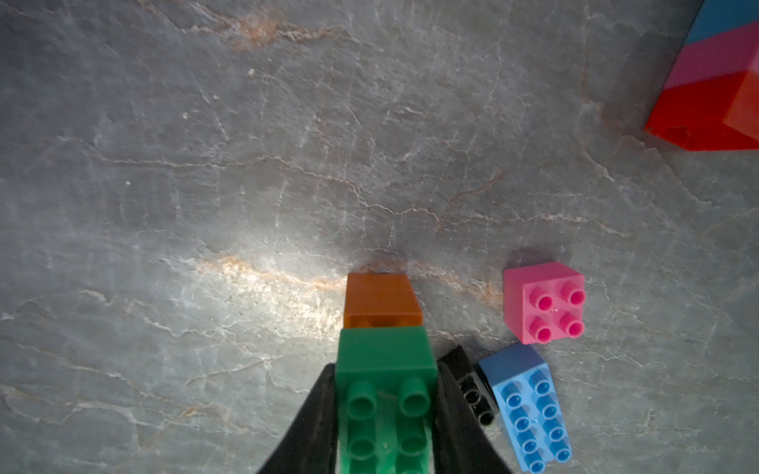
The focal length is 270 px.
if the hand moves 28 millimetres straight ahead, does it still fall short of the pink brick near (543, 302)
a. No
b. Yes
b.
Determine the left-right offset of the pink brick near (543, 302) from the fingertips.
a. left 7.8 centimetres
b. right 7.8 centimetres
b.
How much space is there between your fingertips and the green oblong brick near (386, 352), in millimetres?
16 millimetres
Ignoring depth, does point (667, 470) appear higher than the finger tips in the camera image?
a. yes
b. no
b.
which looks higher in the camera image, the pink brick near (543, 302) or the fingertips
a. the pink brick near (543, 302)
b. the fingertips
a.
